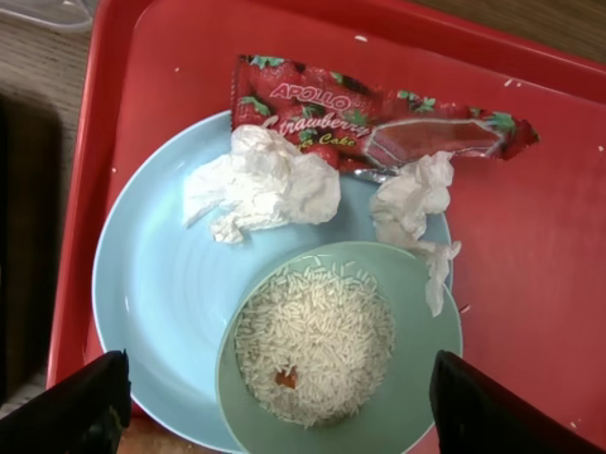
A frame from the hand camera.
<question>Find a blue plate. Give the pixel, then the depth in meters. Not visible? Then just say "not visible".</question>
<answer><152, 290>, 0.207 metres</answer>
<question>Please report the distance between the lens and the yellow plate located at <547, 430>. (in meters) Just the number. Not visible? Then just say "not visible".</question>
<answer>not visible</answer>
